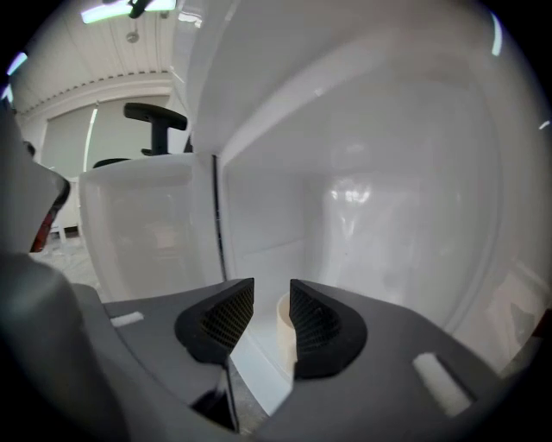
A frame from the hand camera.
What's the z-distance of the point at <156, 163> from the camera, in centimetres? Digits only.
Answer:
16.8
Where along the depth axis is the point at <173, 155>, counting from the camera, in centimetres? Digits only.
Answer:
17.6
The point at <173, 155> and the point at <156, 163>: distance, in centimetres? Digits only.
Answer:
3.4
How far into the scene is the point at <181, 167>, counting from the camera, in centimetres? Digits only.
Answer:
18.9
